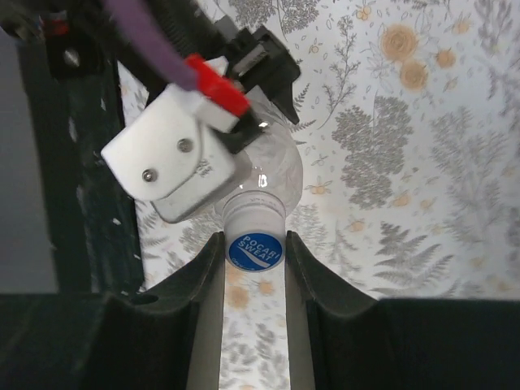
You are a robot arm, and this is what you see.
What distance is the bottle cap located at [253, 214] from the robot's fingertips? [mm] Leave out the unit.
22

